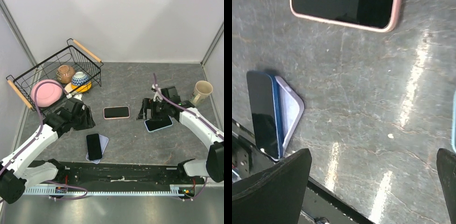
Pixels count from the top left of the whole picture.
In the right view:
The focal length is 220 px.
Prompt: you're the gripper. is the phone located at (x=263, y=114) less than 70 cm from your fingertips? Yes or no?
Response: yes

